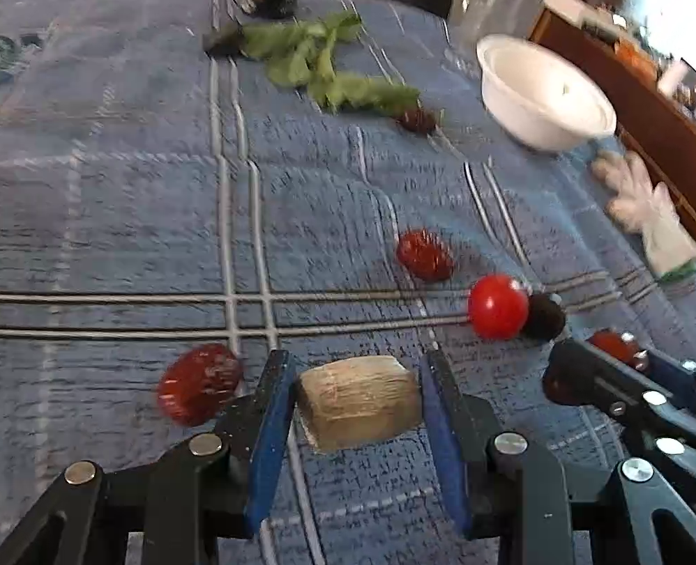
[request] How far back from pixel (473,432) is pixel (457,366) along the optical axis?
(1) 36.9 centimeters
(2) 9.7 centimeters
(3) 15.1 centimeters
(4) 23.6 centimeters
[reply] 2
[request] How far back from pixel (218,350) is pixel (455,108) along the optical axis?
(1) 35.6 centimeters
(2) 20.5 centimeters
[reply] 2
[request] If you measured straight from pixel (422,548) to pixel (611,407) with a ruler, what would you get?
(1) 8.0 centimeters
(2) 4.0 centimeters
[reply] 1
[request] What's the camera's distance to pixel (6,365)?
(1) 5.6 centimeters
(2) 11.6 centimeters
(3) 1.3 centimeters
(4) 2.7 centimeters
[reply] 2
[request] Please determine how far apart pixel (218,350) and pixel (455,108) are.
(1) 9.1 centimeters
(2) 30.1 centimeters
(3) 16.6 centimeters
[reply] 2
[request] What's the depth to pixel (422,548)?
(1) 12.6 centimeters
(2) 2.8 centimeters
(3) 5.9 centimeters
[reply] 1
